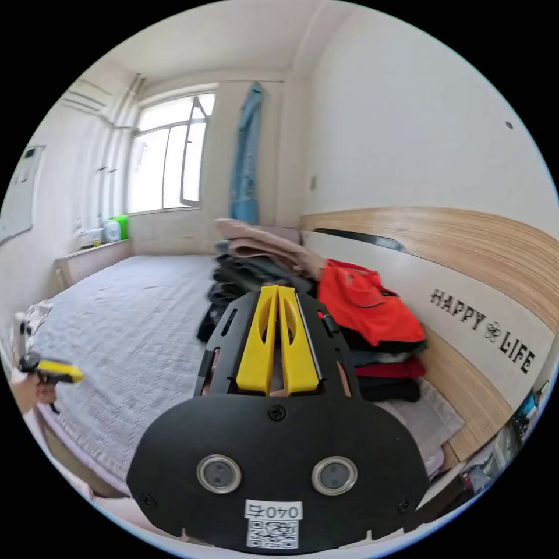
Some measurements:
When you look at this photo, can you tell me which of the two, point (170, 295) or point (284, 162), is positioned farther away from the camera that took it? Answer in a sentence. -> It's point (284, 162).
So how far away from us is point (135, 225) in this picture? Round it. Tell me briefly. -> 1.7 meters, roughly.
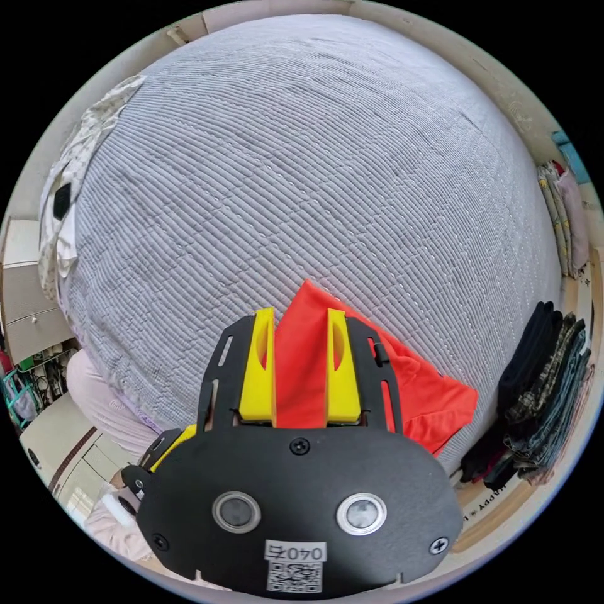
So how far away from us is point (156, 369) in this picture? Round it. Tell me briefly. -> 0.2 meters, roughly.
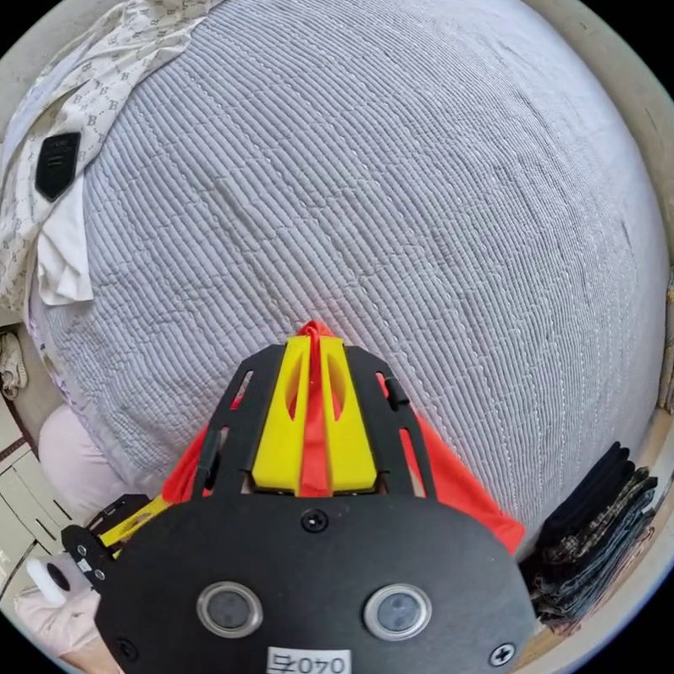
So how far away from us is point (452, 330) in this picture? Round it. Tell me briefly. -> 0.2 meters, roughly.
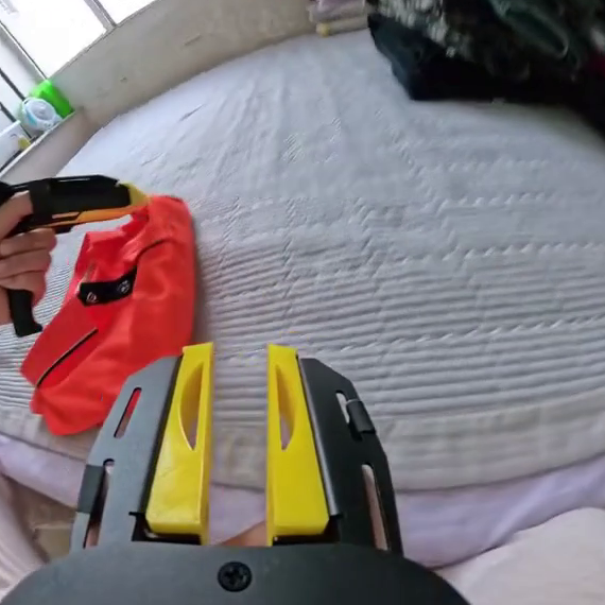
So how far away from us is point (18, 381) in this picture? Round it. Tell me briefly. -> 0.3 meters, roughly.
